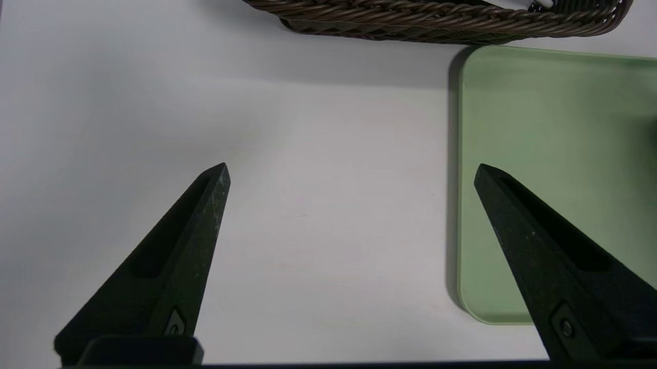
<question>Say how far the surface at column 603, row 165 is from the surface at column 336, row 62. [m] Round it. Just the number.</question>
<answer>0.29</answer>
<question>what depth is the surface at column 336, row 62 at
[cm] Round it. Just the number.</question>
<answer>32</answer>
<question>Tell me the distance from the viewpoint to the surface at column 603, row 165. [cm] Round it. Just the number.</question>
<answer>33</answer>
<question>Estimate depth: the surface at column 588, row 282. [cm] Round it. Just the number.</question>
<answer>7</answer>
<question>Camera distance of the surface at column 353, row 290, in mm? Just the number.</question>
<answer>305</answer>
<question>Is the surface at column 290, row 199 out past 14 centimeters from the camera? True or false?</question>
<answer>True.</answer>
